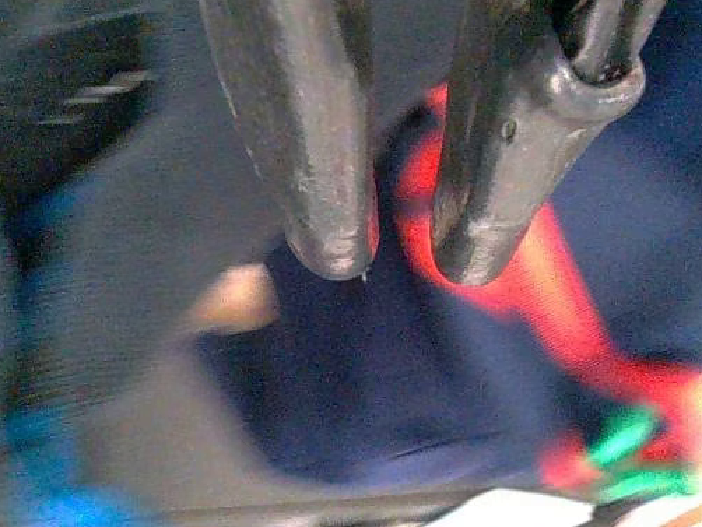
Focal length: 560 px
Range to the spot at pixel x=329, y=242?
A. 8.3 cm B. 12.6 cm
=> A
Is the separation between the spot at pixel x=618, y=102 and the camera under 10 cm?
A. Yes B. No
=> A
If I'm looking through this camera, how far away is the spot at pixel x=343, y=123?
A. 6.5 cm B. 3.8 cm
=> A
What's the depth to the spot at pixel x=278, y=111?
A. 10.2 cm B. 6.3 cm
=> B
